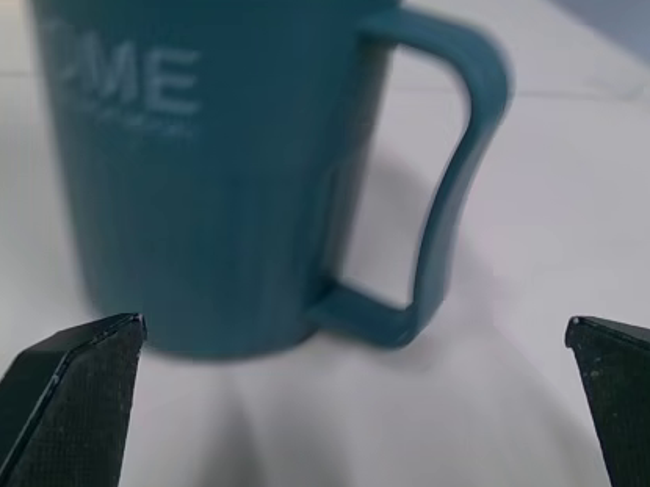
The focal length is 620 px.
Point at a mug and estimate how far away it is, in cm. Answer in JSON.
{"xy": [215, 69], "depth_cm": 10.8}
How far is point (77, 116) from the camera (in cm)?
12.4
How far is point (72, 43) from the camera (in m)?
0.112
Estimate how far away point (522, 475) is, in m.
0.143
